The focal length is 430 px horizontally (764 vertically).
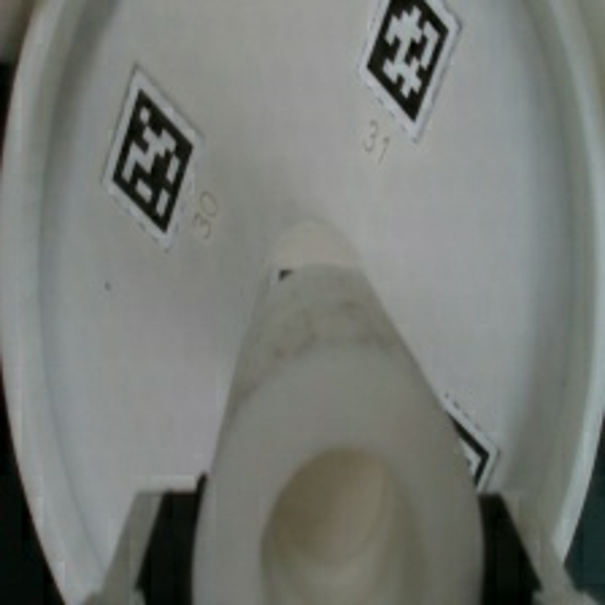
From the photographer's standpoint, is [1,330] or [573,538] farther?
[573,538]

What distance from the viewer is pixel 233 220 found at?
14.9 centimetres

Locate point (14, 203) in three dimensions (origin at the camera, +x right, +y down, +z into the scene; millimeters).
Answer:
(-92, -17, 135)

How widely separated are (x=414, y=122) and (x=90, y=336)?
12.1 cm

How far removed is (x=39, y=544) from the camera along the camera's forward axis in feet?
0.544

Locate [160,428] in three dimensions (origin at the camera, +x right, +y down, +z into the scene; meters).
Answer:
(-0.054, 0.027, 0.157)

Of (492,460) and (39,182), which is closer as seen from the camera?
(39,182)

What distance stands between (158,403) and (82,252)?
3.9cm

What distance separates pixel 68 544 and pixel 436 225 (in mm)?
144

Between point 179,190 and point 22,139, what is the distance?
0.047 meters

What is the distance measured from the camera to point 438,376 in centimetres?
15.8

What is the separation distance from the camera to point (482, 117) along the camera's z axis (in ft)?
0.483

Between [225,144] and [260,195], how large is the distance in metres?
0.015

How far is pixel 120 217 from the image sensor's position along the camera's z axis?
0.148m

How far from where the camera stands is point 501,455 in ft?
0.534

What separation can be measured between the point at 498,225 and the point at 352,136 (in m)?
0.055

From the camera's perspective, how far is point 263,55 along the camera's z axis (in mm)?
143

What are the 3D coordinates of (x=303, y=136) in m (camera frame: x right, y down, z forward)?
(-0.001, -0.031, 0.146)

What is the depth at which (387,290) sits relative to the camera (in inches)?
6.07

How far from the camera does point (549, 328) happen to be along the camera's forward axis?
156 millimetres
